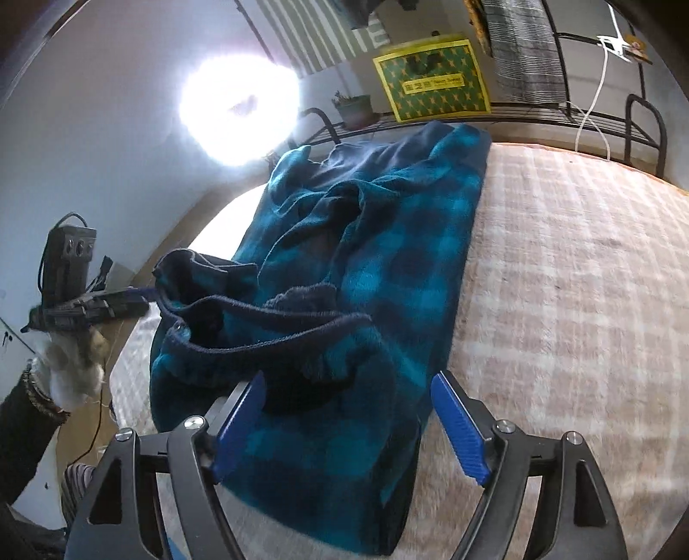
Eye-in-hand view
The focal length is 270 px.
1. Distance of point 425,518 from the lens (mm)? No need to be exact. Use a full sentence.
Point 425,518 sits 104 millimeters from the camera.
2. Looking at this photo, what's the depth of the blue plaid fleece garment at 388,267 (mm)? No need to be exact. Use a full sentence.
Looking through the camera, the blue plaid fleece garment at 388,267 is about 206 millimeters away.
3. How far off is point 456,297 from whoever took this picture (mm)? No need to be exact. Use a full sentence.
From where the picture was taken, point 456,297 is about 173 millimeters away.
